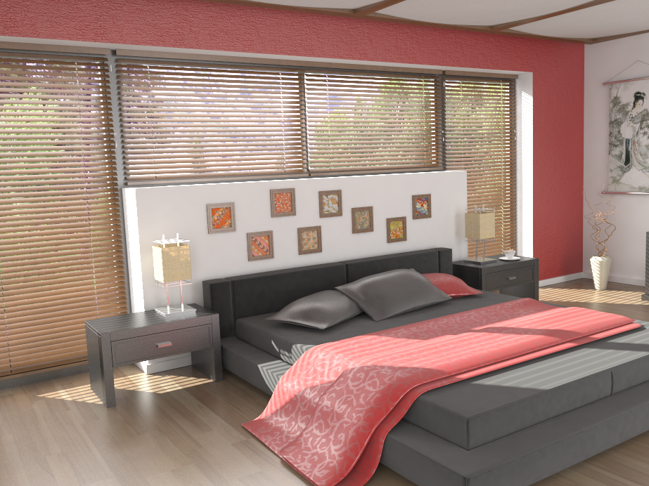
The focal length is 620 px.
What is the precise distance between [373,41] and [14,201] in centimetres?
288

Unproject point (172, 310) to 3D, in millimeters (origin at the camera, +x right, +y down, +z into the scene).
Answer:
(-941, 416, 3859)

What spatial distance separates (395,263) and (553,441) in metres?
2.52

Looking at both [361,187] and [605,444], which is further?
[361,187]

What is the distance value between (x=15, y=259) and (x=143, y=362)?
3.33ft

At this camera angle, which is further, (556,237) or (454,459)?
(556,237)

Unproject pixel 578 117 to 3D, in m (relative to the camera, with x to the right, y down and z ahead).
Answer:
(2.60, -1.29, 6.40)

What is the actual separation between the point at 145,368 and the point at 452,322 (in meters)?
1.98

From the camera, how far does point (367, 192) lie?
489cm

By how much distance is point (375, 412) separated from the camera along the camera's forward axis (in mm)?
2625

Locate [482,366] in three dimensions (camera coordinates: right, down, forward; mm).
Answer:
(738, 576, 2914)

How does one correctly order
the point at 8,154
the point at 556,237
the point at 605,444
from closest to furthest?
1. the point at 605,444
2. the point at 8,154
3. the point at 556,237

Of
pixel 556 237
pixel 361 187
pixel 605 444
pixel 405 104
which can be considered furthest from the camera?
pixel 556 237

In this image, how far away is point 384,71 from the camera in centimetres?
527

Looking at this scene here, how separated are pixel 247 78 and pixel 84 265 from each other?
1753mm

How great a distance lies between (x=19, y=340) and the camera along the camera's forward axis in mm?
3876

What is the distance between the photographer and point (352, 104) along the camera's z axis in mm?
5077

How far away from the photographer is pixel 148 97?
13.8 feet

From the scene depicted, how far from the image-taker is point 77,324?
4.06 m

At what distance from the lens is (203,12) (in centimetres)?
415

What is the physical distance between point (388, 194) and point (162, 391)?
7.70ft

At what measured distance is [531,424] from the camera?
259cm

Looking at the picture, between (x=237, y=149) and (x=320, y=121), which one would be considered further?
(x=320, y=121)
